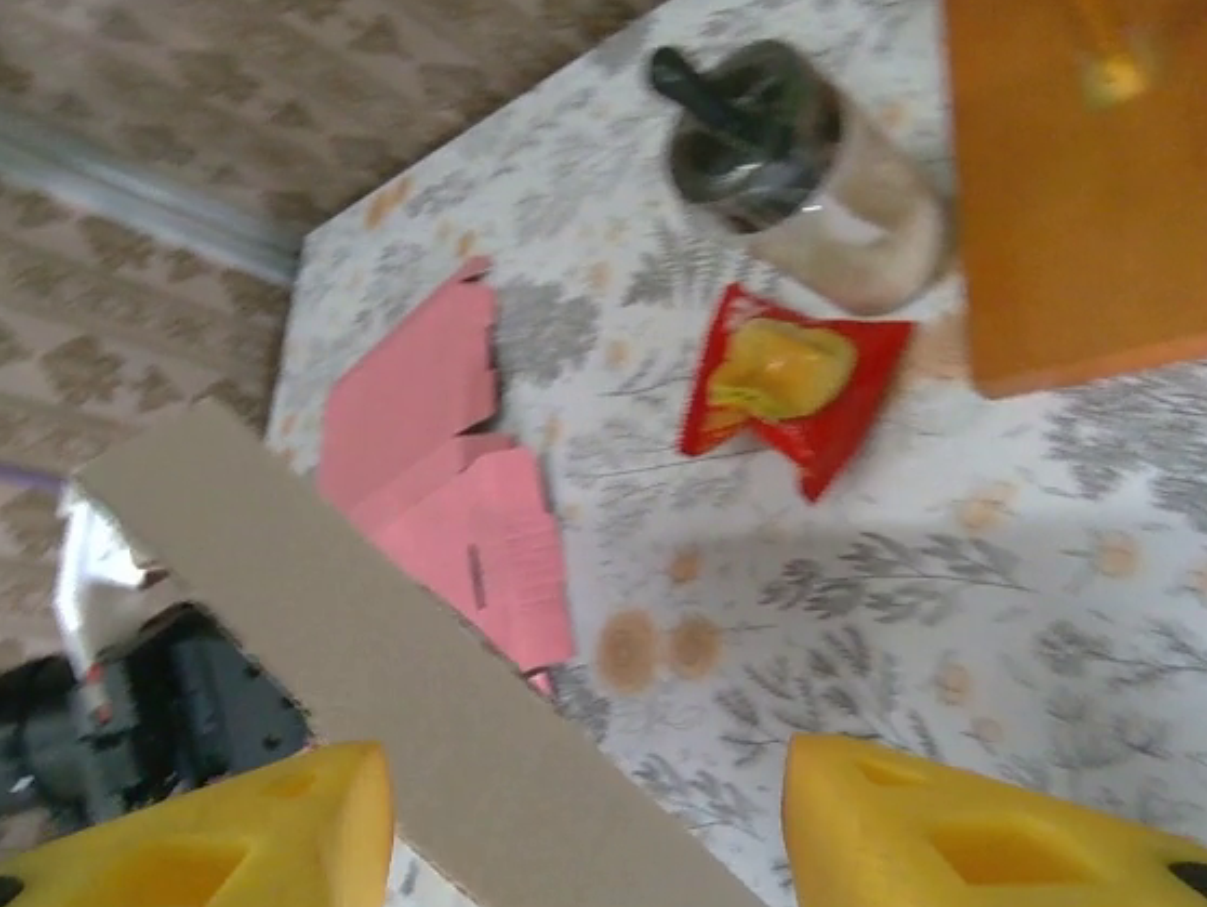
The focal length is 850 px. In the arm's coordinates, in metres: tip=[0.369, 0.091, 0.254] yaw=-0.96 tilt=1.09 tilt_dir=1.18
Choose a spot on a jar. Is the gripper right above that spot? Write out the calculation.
Jar: at (799, 152)
Where the gripper would land: (1169, 789)
Error right in the image ≈ -0.031 m
Error up in the image ≈ 0.194 m
Image right, in the arm's axes = (cos(yaw), sin(yaw)) = (cos(-0.96), sin(-0.96)) = (0.574, -0.819)
Image up, in the arm's axes = (-sin(yaw), cos(yaw)) = (0.819, 0.574)
Move = error right * image right + error up * image up = -0.031 * (0.574, -0.819) + 0.194 * (0.819, 0.574) = (0.141, 0.137) m
Target = tip + move = (0.369, 0.091) + (0.141, 0.137) = (0.510, 0.228) m
Distance to move = sqrt(0.141^2 + 0.137^2) = 0.197 m
Lined up (within 0.02 m)? 0.197 >= 0.02, so no
